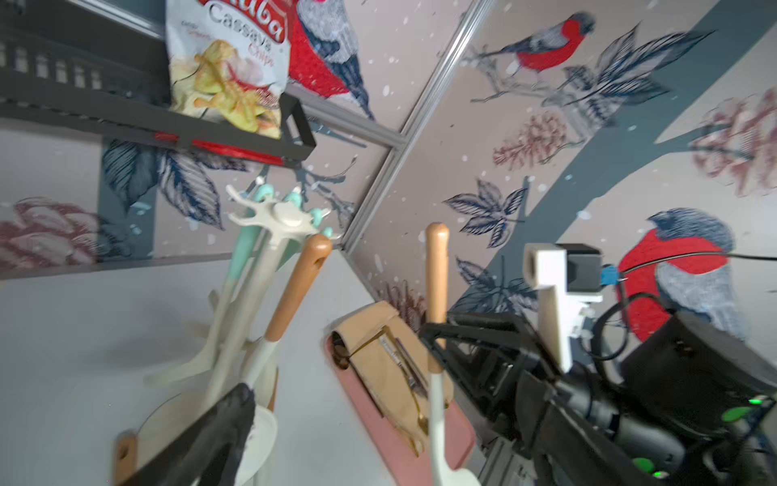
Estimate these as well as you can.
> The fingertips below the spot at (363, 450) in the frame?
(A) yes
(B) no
(B)
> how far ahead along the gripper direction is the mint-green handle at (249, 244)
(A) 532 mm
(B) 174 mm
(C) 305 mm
(B)
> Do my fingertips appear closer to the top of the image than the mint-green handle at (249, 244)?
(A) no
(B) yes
(A)
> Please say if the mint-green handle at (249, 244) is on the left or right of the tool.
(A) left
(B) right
(A)
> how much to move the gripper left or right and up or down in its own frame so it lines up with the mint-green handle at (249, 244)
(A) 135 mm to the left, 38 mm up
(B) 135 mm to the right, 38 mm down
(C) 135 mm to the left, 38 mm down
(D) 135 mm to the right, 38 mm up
(C)
